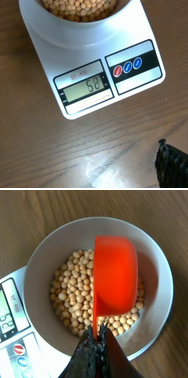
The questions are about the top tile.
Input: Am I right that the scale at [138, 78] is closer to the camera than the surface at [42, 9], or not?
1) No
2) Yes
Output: 1
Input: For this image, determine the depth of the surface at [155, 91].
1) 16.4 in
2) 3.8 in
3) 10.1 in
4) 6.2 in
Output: 3
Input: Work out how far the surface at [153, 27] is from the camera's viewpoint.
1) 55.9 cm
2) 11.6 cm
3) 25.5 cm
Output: 3
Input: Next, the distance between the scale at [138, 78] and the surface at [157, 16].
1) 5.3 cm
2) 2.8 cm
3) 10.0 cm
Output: 3
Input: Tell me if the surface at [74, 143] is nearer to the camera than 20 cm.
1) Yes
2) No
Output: 2
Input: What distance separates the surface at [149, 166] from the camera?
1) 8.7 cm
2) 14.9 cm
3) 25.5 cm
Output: 3
